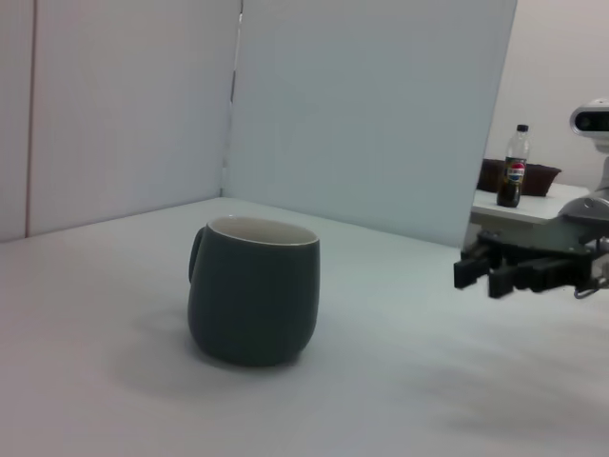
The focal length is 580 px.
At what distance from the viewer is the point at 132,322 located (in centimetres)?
43.9

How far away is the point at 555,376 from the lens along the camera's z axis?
446 millimetres

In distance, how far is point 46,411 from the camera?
31.4 centimetres

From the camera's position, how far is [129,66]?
689 mm

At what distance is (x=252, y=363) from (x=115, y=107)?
0.414 meters

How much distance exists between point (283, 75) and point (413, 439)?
0.678 meters

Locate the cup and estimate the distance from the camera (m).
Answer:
[254,294], 0.381 m

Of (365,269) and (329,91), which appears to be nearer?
(365,269)

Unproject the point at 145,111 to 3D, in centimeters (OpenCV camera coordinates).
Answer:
(-19.3, -15.0, 73.4)

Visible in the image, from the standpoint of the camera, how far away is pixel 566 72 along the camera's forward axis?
218.9cm

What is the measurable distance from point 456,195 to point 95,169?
0.493 m

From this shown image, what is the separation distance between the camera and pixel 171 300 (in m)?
0.490

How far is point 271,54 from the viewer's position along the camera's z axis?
903 millimetres

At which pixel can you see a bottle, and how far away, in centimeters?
[513,178], 167.8 centimeters

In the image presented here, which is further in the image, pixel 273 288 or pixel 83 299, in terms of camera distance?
pixel 83 299

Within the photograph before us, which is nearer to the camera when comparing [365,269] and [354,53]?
[365,269]

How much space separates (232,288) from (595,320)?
1.337ft

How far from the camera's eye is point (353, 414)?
1.156ft

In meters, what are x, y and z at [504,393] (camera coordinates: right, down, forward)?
(0.143, 0.113, 0.406)
